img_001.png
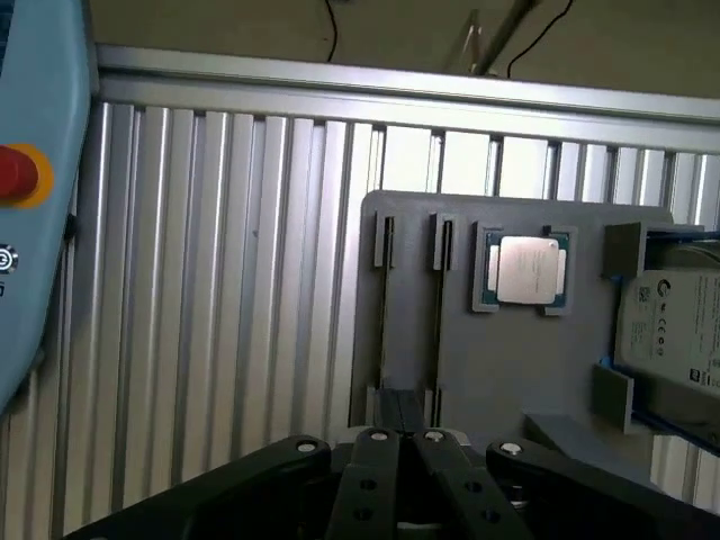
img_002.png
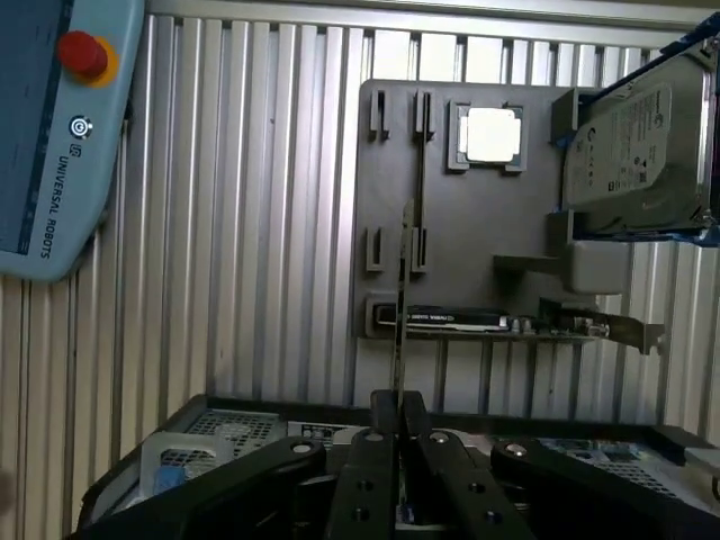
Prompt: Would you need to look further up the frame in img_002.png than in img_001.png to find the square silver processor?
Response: Yes.

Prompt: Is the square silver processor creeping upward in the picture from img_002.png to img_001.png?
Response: No.

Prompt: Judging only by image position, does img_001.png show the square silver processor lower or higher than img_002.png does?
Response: Lower.

